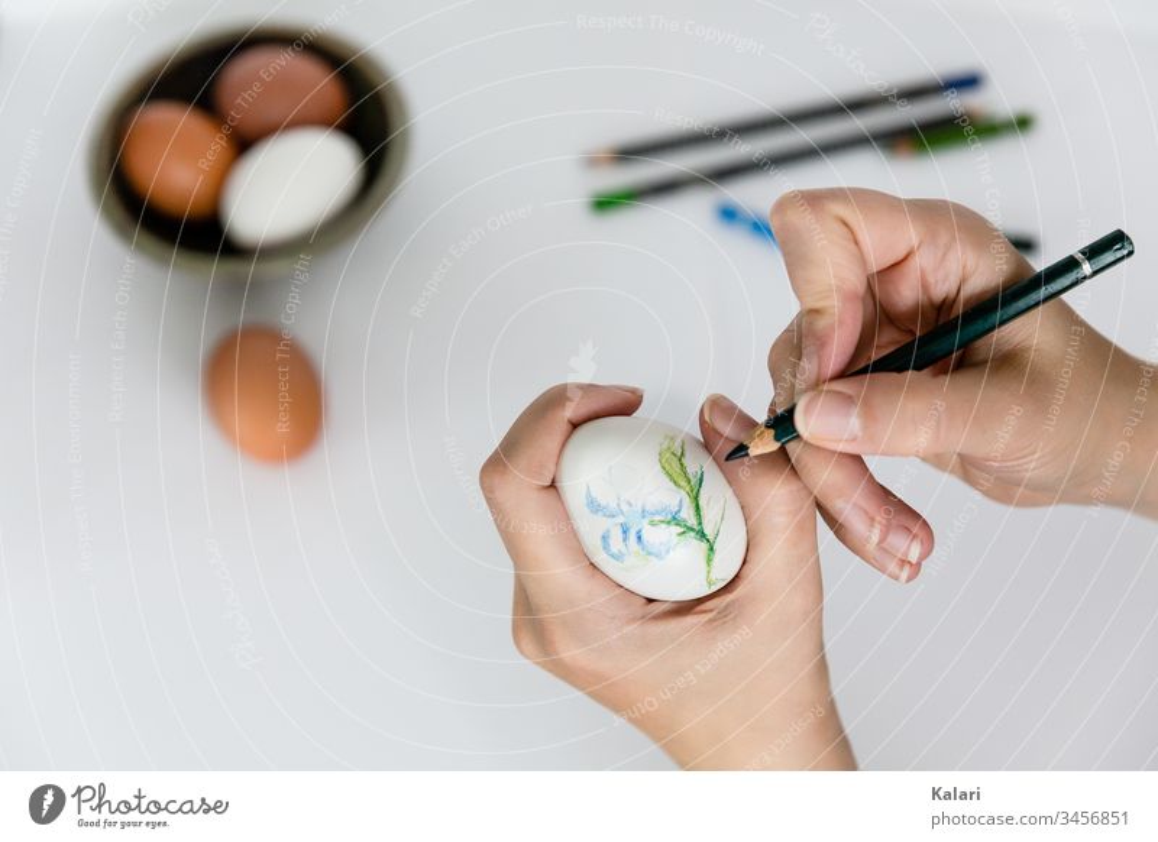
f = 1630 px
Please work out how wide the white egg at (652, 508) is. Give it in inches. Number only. 1.9
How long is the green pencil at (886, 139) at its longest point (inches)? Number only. 6.5
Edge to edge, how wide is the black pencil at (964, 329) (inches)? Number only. 0.3
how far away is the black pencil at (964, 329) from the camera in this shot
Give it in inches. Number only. 19.7
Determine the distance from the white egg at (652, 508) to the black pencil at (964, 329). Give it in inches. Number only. 4.4
